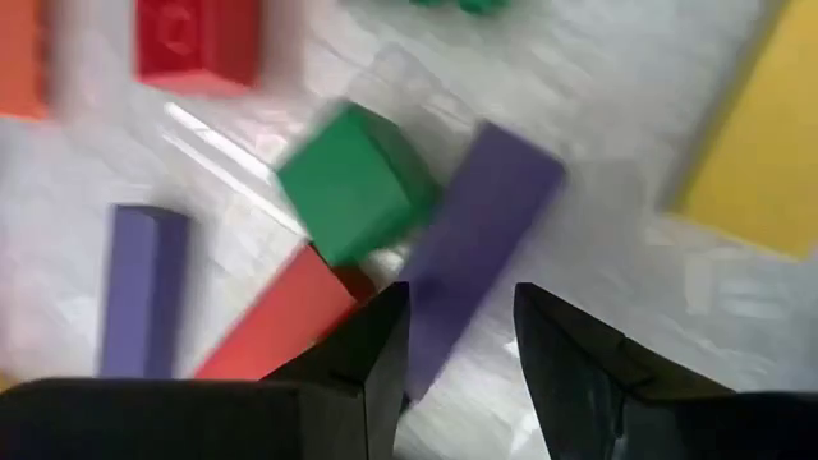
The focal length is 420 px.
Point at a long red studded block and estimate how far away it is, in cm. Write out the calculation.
Location: (197, 33)
Endpoints: (137, 47), (258, 47)
Span in the image = 258 − 137 = 121 px
Real span ≈ 3.8 cm
Depth = focal length × real span ÷ span in the image = 420 × 3.8 ÷ 121 = 13.2 cm
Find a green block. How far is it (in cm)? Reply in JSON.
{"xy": [355, 180], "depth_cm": 10.2}
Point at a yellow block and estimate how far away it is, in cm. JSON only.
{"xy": [750, 191], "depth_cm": 8.6}
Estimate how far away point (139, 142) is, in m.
0.167
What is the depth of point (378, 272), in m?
0.133
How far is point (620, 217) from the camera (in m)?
0.108
